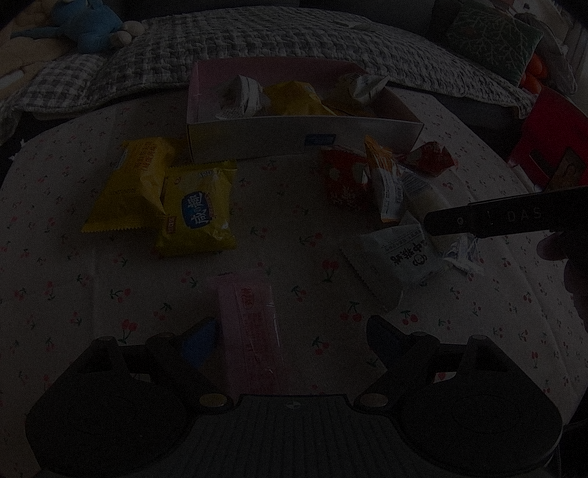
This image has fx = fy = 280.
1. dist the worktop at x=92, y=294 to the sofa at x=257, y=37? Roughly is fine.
~445 millimetres
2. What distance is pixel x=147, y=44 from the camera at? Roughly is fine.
Somewhere near 330 millimetres.
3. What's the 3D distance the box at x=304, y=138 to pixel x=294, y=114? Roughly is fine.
It comes to 28 millimetres.
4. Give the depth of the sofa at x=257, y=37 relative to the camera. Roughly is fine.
It's about 351 millimetres away.
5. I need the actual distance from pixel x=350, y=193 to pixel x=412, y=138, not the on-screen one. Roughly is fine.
They're about 147 millimetres apart.
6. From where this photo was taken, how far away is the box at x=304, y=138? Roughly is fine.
I'd say 251 millimetres.
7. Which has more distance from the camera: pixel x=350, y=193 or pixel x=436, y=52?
My answer is pixel x=436, y=52.
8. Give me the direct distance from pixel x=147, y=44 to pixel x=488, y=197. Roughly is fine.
It's about 601 millimetres.
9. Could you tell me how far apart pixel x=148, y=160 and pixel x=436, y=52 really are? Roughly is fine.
It's about 717 millimetres.
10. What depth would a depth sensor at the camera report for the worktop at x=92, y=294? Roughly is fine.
167 millimetres, roughly.
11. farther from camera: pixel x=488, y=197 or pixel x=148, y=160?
Looks like pixel x=488, y=197.
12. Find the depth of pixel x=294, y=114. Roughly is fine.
Pixel x=294, y=114 sits about 248 millimetres away.
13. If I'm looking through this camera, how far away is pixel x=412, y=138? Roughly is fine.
281 millimetres.
